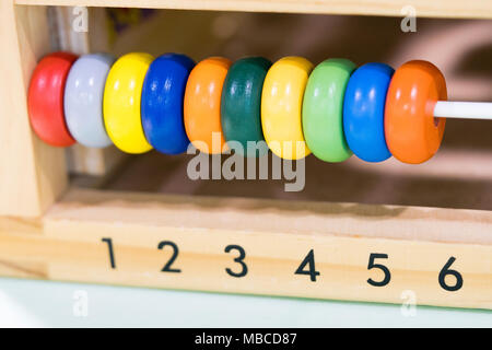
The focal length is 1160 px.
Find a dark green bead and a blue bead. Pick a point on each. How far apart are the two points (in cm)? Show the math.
Dark green bead: pixel (244, 105), depth ≈ 29.0 cm
Blue bead: pixel (165, 103), depth ≈ 29.5 cm
Difference in the image plane ≈ 2.0 cm
Depth difference = 29.5 - 29.0 = 0.5 cm
Straight-line distance = √(difference in the image plane² + depth difference²) = √(2.0² + 0.5²) = 2.1 cm
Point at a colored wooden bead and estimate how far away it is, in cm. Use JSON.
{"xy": [327, 109], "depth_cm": 28.7}
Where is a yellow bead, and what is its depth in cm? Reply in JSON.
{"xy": [285, 107], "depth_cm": 28.9}
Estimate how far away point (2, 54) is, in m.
0.302
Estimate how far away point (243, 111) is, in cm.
29.1
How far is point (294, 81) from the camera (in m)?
0.290
